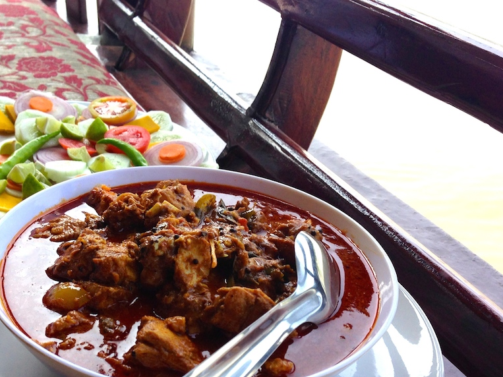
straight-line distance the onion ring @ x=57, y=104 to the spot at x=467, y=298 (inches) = 17
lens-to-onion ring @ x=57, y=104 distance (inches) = 30
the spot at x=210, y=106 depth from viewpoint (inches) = 31
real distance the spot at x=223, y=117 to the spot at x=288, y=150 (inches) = 5
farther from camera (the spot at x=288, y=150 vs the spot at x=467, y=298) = spot at x=288, y=150
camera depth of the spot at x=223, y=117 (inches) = 30
